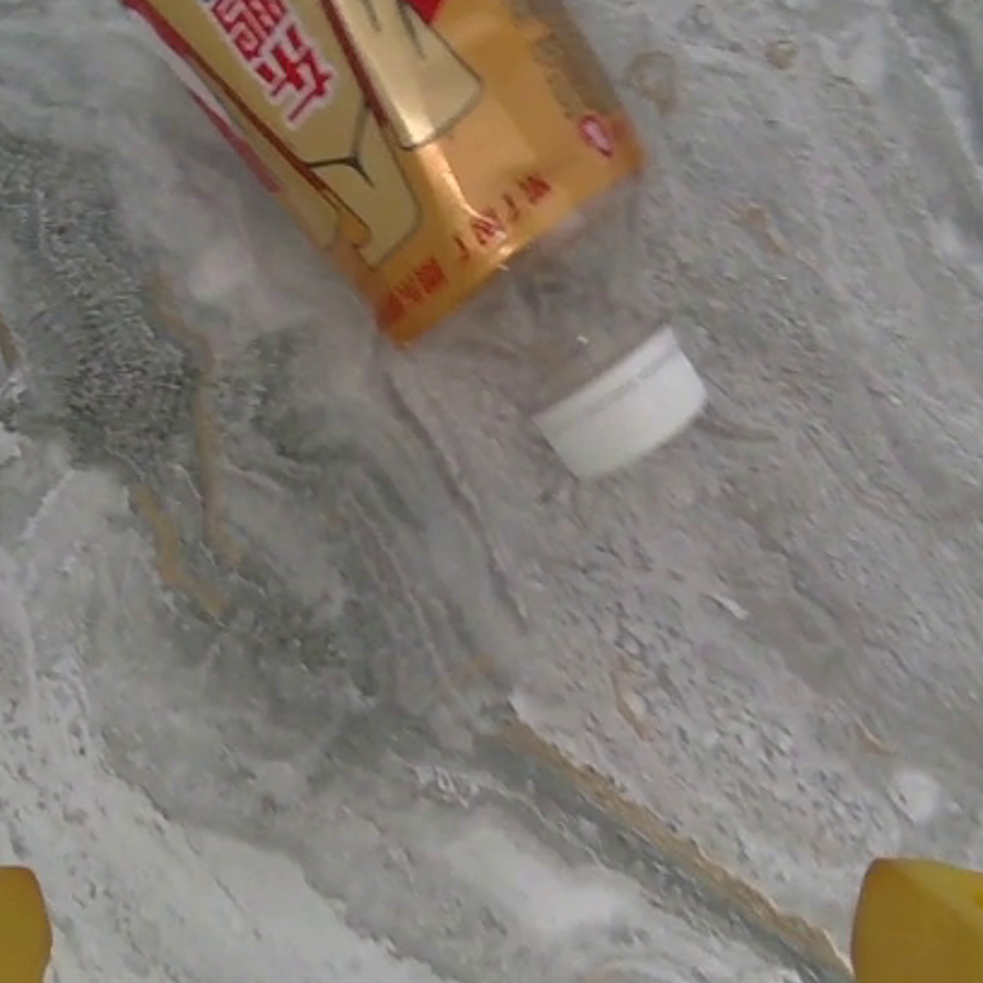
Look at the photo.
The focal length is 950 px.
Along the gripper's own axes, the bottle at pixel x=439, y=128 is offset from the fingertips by 0.1 inches to the left, 2.7 inches up and 3.6 inches forward.
